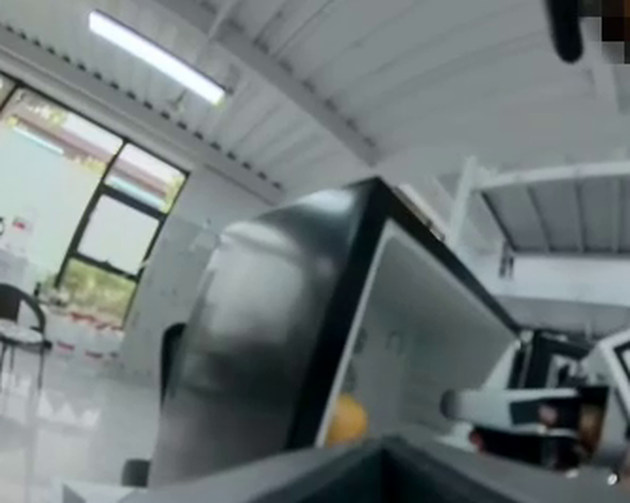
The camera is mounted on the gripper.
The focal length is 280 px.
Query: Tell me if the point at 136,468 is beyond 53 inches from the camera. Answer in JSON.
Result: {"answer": false}
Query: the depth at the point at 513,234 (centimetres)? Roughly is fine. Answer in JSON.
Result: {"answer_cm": 115}
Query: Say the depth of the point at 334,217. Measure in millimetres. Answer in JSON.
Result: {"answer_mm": 210}
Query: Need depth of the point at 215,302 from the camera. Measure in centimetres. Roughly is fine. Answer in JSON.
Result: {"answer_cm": 34}
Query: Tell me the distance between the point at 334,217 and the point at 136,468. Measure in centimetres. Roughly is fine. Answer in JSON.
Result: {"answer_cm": 82}
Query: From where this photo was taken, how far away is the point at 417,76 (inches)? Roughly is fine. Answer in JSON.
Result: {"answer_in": 68}
